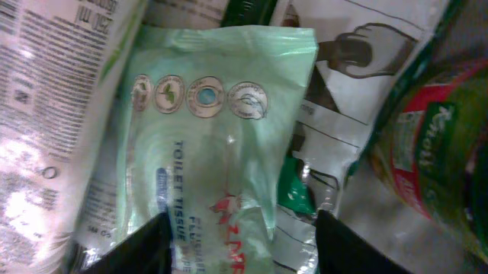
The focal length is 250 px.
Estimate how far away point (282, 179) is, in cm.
9.9
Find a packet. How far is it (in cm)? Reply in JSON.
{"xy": [66, 37], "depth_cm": 7.9}
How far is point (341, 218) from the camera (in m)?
0.126
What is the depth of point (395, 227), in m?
0.125
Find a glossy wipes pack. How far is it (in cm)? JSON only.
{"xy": [216, 81], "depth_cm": 8.4}
